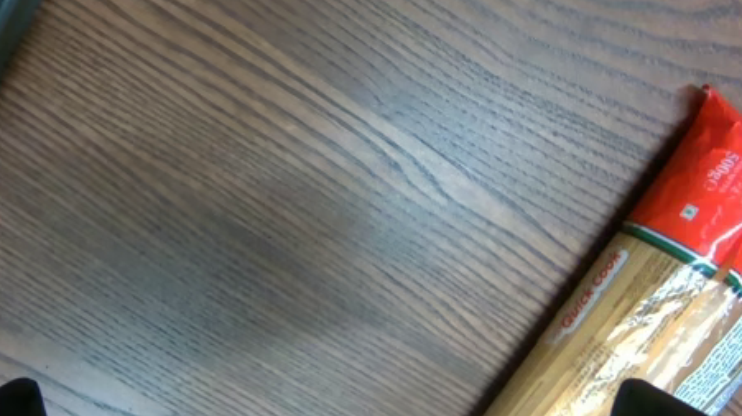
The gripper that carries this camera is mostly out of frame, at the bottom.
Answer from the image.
Which way, and how far, should the hand shift sideways to be centered on the pasta package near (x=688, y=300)? Right 0.153m.
Give the along-axis distance from the fingertip plane to the pasta package. 0.112m.
